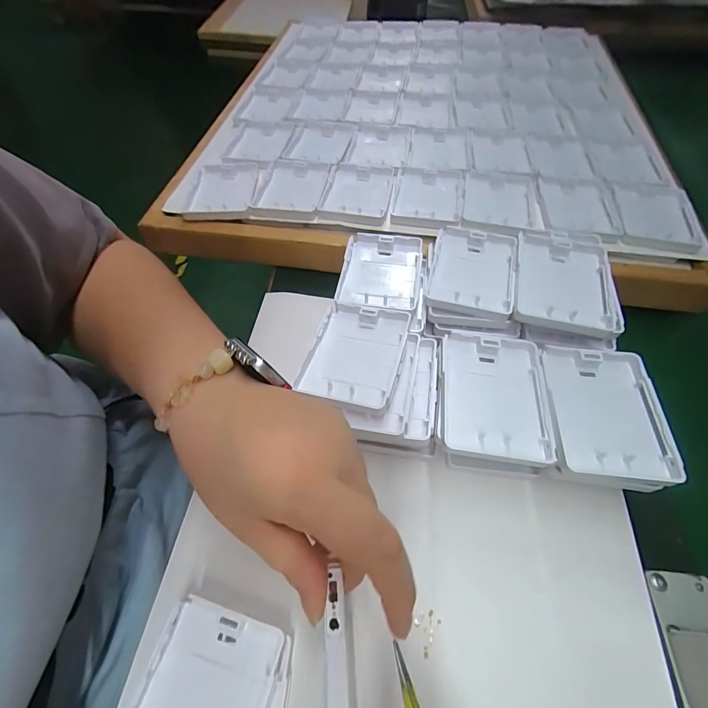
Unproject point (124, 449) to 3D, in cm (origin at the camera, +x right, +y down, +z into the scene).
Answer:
(-18.4, 7.6, 29.3)

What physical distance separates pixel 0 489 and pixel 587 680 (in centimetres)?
32.5

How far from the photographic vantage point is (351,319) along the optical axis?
0.959 feet

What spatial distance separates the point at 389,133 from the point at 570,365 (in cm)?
35.3

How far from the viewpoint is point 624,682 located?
211 millimetres

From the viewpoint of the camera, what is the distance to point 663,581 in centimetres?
23.2

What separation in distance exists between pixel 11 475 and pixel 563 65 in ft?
2.625

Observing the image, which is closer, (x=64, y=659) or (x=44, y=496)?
(x=44, y=496)

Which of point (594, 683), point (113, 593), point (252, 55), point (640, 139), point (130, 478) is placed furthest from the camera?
point (252, 55)

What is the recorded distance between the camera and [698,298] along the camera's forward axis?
0.335 metres

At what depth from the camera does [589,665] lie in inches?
8.61

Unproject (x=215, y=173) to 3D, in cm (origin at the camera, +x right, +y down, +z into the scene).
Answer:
(-15.9, -20.8, 42.2)

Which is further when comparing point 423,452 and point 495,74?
point 495,74

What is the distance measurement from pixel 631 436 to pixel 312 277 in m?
0.302

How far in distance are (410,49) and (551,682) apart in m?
0.759

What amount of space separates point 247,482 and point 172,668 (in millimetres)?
141

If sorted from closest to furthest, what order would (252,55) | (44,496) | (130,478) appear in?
(44,496) → (130,478) → (252,55)

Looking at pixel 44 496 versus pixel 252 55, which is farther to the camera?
pixel 252 55

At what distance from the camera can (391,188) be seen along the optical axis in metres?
0.386

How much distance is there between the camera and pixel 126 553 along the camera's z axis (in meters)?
0.268

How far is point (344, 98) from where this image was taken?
50.6 centimetres

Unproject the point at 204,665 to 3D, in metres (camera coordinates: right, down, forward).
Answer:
(-0.082, 0.171, 0.201)

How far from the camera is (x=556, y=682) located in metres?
0.217
